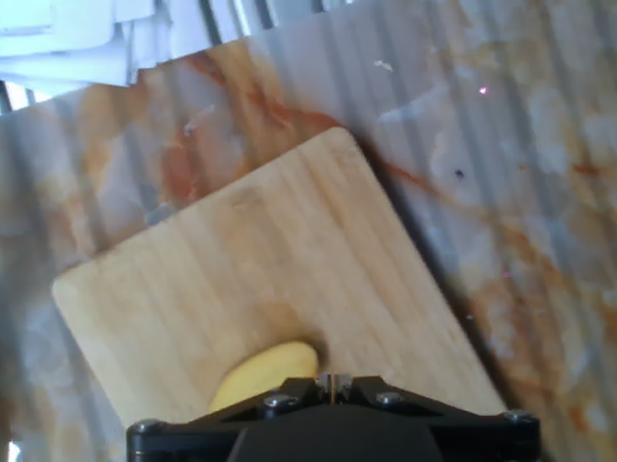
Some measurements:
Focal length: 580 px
Give me the range from the camera to the spot at pixel (39,71). Give it in centimetres. Return JSON.
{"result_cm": 43.1}
Compute the depth of the spot at pixel (436,333) in camera coordinates. Give it in centimetres. Return JSON.
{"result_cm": 40.2}
Give the depth of the spot at pixel (564,262) relative to the camera. Give it in centimetres. Return JSON.
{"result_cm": 41.9}
Depth of the spot at pixel (176,313) from the viewer (centimetres)? Return JSON.
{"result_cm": 40.7}
Depth of the spot at pixel (512,379) from the viewer (centimetres)? Return JSON.
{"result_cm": 41.7}
Estimate how far from the lens the spot at pixel (594,144) is. Give it in centimetres. Return JSON.
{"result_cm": 42.0}
What distance is the spot at pixel (455,344) from the camera at (centimetres)? Return JSON.
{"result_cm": 40.2}
How far from the spot at pixel (564,262) is the spot at pixel (39,71) (centimetres)? Return JSON.
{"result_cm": 40.6}
